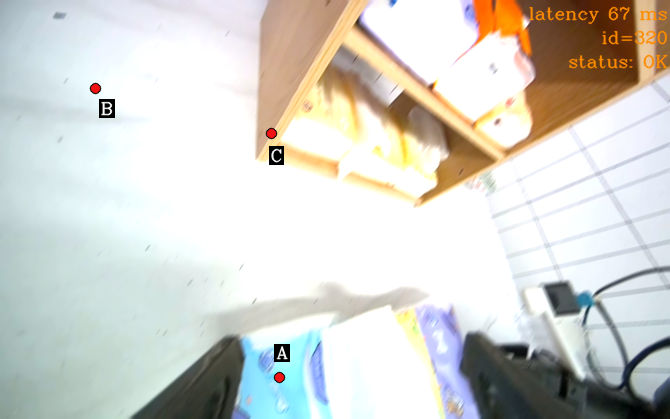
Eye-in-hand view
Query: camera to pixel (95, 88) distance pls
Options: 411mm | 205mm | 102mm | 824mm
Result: 205mm
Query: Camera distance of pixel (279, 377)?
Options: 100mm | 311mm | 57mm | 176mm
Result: 176mm
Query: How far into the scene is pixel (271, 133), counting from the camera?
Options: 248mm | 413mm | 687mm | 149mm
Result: 248mm
